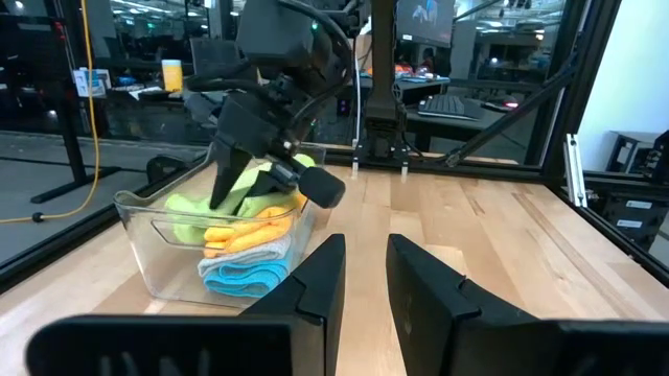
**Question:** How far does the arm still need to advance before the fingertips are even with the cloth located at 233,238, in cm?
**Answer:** approximately 20.4 centimeters

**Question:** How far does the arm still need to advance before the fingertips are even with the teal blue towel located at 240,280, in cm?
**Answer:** approximately 19.2 centimeters

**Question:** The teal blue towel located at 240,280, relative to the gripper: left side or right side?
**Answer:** left

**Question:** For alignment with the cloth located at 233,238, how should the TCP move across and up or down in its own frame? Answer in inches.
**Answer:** 4.5 inches to the left / 4.1 inches down

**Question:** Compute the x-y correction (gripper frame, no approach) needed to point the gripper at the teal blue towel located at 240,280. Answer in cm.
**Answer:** 10.8 centimeters to the left / 14.5 centimeters down

